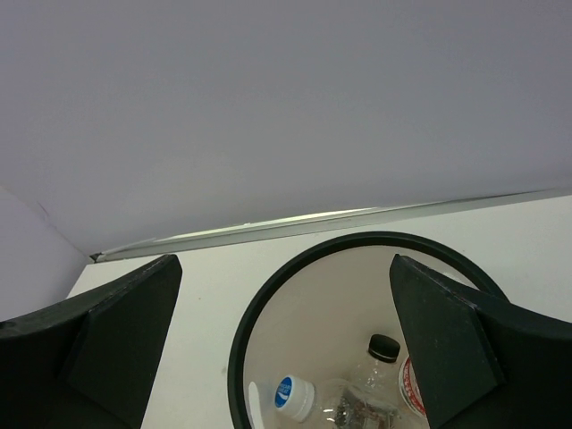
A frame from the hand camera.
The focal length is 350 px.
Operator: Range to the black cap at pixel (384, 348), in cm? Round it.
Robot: 36
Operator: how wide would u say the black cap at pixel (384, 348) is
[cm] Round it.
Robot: 3
